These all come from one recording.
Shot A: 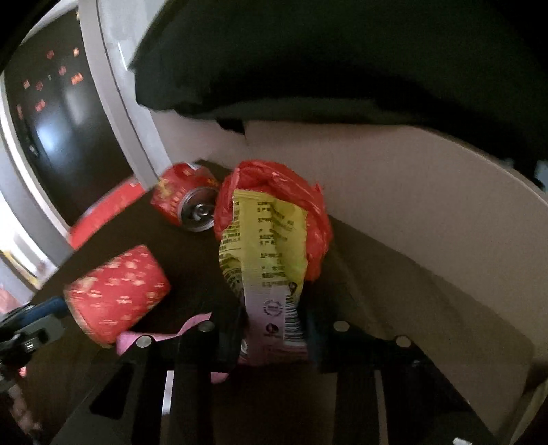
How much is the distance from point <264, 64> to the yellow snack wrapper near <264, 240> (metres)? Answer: 0.131 metres.
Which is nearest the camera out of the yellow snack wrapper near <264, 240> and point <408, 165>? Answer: The yellow snack wrapper near <264, 240>.
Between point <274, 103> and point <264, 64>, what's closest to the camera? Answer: Point <264, 64>.
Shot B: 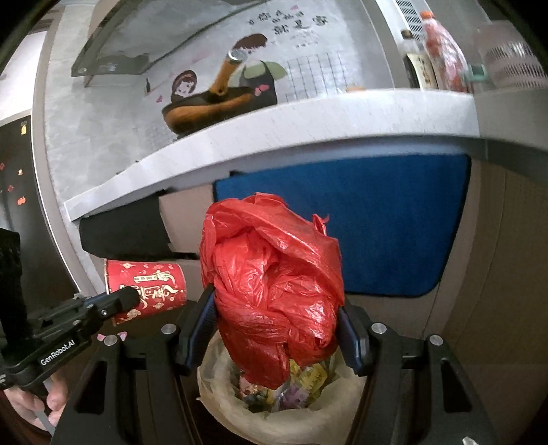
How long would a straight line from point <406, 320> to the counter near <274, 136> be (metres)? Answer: 0.370 metres.
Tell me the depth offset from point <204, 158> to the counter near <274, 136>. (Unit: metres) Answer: -0.044 metres.
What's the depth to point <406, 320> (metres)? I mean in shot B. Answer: 0.301 metres.
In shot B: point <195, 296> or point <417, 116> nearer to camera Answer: Point <417, 116>.
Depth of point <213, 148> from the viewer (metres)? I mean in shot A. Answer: 0.327 metres.
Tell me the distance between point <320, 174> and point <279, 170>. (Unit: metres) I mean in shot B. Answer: 0.054 metres.
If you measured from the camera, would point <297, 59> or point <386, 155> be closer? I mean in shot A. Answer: Point <297, 59>.
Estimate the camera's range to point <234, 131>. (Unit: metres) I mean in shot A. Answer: 0.245 metres.
